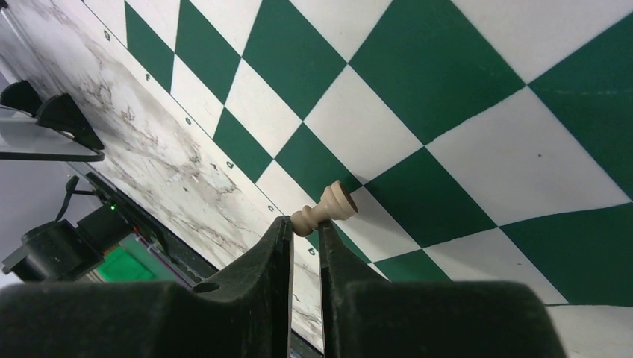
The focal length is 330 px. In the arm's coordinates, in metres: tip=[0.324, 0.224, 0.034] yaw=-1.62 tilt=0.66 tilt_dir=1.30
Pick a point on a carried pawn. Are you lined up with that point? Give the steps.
Carried pawn: at (337, 208)
Spot straight below the gripper: (328, 200)
Offset right in the image ≈ 0.016 m
Offset up in the image ≈ 0.019 m (measured parallel to the ground, though from here the point appears below the landing spot)
Image right, in the arm's axes = (cos(yaw), sin(yaw)) = (cos(-1.62), sin(-1.62)) = (-0.049, -0.999)
Image up, in the arm's axes = (-sin(yaw), cos(yaw)) = (0.999, -0.049)
Move = offset right · image right + offset up · image up = 0.016 · (-0.049, -0.999) + 0.019 · (0.999, -0.049) = (0.018, -0.017) m
Target = tip + move = (0.324, 0.224) + (0.018, -0.017) = (0.342, 0.207) m
Length of the move = √(0.018² + (-0.017)²) = 0.025 m
Lined up (within 0.02 m)? 0.025 ≥ 0.02, so no
